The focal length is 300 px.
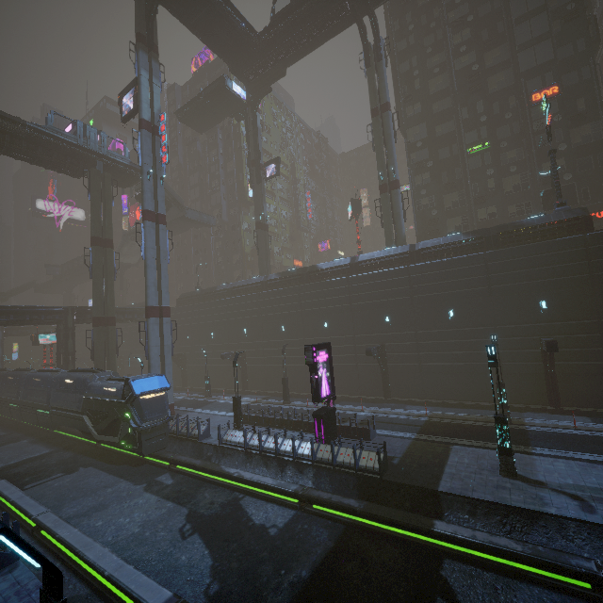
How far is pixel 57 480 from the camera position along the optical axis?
1873 cm

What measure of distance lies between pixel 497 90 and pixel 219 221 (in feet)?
145

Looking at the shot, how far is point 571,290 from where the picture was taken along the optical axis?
70.2 ft

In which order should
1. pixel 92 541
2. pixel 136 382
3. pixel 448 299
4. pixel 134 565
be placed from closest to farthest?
1. pixel 134 565
2. pixel 92 541
3. pixel 136 382
4. pixel 448 299

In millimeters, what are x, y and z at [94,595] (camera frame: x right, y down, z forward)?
(-6720, 9567, 9797)

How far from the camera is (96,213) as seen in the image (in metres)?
34.2

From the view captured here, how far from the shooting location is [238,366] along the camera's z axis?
1459 inches

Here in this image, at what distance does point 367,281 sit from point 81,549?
26054 millimetres

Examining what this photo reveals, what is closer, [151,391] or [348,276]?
[151,391]

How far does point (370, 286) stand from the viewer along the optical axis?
96.3 ft

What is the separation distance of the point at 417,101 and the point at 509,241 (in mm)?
23881

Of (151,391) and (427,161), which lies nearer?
(151,391)

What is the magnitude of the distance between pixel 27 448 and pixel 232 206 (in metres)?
44.4

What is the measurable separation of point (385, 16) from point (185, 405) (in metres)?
59.6

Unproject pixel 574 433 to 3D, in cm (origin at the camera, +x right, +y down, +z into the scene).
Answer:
(1508, 732, 1667)

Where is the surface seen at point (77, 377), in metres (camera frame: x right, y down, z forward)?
(-21.48, 7.28, 28.94)

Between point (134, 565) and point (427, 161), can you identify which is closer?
point (134, 565)

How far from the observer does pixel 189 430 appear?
21.8m

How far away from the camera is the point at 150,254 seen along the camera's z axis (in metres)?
27.7

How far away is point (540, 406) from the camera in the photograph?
2181cm

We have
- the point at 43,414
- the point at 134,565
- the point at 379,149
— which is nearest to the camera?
the point at 134,565

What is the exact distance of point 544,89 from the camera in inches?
1190

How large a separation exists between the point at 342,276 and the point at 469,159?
19.9 metres
